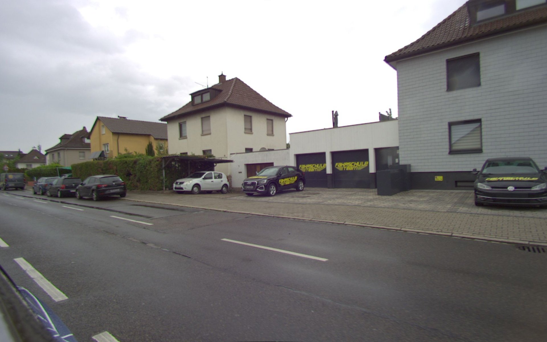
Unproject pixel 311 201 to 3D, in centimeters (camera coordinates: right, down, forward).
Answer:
(182, 130, 1211)

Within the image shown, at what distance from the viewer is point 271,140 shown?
2720 cm

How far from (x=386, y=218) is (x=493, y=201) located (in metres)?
3.20

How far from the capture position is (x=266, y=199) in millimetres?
13923

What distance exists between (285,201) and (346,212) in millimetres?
3713

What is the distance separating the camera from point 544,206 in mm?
7921

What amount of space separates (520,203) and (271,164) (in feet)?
48.1

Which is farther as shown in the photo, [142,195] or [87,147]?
[87,147]

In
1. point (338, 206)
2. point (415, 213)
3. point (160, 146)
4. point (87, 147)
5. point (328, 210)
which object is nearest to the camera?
point (415, 213)

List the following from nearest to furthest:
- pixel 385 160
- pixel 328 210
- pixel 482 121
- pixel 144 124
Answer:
1. pixel 328 210
2. pixel 482 121
3. pixel 385 160
4. pixel 144 124

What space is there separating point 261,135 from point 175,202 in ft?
43.4

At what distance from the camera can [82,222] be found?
9.29 metres

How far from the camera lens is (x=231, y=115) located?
2341 centimetres

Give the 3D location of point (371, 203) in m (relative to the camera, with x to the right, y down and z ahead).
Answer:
(3.80, 1.19, 10.57)

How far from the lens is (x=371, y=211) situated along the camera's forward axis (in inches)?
358

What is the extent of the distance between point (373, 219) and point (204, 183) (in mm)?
12523

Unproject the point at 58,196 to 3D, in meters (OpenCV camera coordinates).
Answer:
(-14.82, 1.81, 20.01)

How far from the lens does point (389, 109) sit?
95.3ft

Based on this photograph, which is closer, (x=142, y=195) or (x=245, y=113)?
(x=142, y=195)

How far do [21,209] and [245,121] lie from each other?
632 inches

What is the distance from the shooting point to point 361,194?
1342 cm

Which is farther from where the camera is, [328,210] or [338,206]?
[338,206]

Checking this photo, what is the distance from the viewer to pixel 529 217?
716cm
